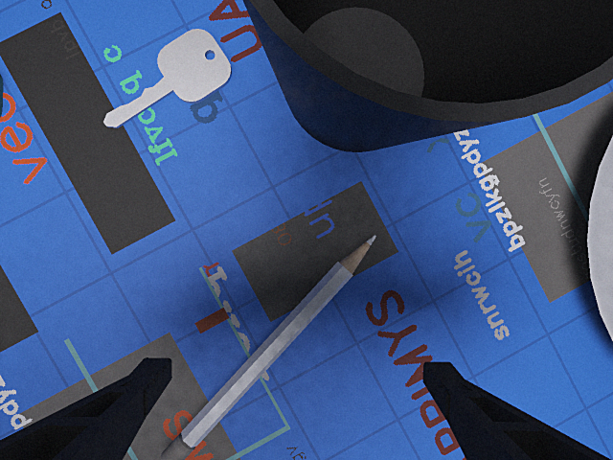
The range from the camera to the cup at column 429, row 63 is 161 mm.
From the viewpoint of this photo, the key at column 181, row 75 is 161 mm away.
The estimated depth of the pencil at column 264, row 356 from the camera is 160 mm.
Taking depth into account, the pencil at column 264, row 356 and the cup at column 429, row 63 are 132 mm apart.
